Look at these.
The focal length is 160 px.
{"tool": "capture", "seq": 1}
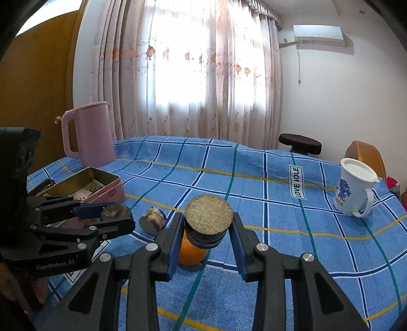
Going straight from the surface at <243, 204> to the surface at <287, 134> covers 206.4 cm.
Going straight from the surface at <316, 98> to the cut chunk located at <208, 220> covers 252.3 cm.
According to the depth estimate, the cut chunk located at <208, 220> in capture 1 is 10.1 cm from the camera.
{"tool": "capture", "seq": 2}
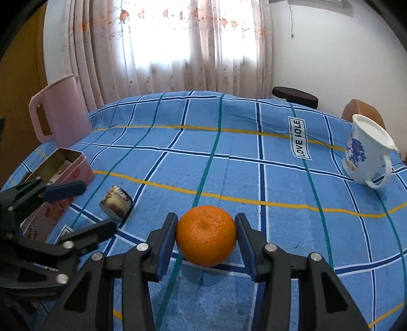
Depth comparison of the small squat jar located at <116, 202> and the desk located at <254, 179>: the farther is the desk.
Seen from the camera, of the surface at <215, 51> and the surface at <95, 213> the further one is the surface at <215, 51>.
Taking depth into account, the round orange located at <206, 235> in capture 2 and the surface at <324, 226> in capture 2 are 13.8 cm apart.
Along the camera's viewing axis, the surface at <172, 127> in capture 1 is 131.8 cm out.
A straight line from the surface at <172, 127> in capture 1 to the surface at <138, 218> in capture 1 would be 117.3 cm long.
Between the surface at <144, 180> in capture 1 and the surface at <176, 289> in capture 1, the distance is 27.4 cm.
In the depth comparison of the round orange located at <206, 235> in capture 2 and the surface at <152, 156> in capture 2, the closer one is the round orange located at <206, 235> in capture 2.
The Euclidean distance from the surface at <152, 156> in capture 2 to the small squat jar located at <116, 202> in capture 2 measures 12.0 cm.
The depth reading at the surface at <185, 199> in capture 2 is 17.9 cm.
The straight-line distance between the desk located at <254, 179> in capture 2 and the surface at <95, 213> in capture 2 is 21.6 cm.
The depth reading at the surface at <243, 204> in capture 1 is 27.0 cm.
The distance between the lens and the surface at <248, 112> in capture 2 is 28.6 cm.
